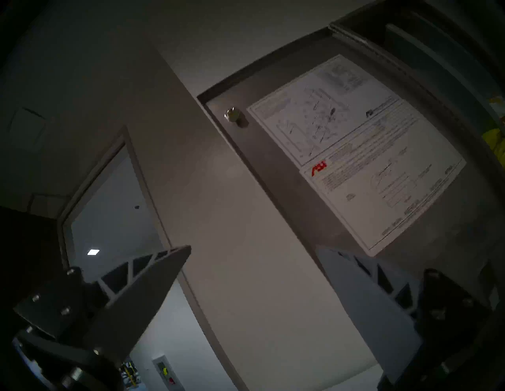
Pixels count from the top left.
The depth of the small round metal nut at <231, 113> is 0.295 metres.
In this image, the depth of the spot at <365, 140> is roughly 0.246 metres.
From the lens, the spot at <166, 231> is about 0.750 metres away.
The direct distance between the small round metal nut at <231, 113> and the spot at <308, 332> works out to 0.591 metres.
The camera sees the spot at <431, 248> at a depth of 0.189 metres.
